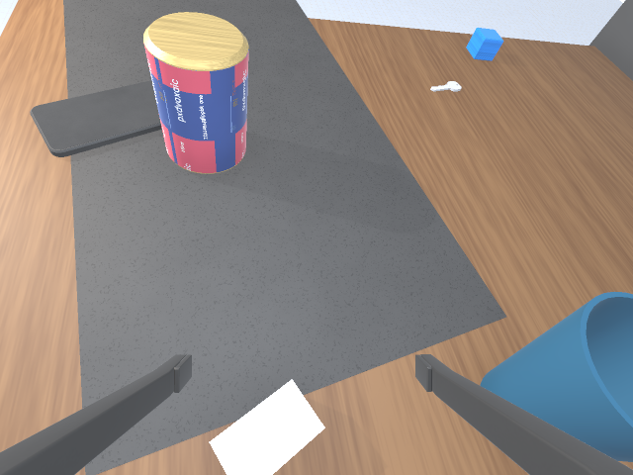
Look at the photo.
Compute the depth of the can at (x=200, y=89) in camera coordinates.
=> About 25.7 cm.
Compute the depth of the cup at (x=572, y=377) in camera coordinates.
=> About 17.6 cm.
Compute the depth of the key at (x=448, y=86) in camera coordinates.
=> About 49.5 cm.
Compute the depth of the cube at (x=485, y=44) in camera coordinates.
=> About 54.2 cm.
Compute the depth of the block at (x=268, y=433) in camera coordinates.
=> About 20.1 cm.
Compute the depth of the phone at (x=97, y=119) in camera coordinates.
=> About 33.4 cm.
